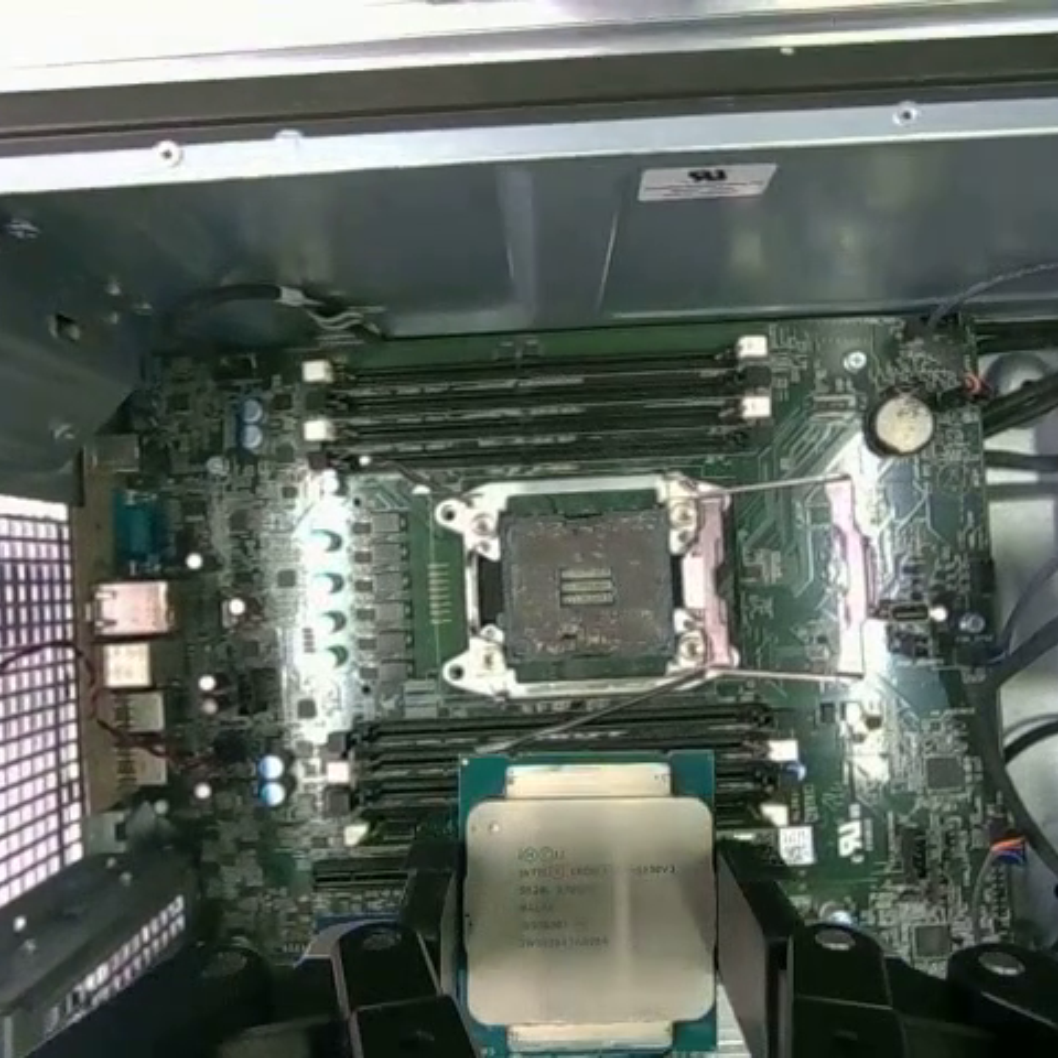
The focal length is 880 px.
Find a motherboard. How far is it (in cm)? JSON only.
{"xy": [871, 730], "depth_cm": 30.7}
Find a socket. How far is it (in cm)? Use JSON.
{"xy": [589, 591], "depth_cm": 30.7}
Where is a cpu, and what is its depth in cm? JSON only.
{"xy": [589, 913], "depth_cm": 15.0}
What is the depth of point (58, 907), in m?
0.253
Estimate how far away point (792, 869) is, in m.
0.306
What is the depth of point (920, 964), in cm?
30.4
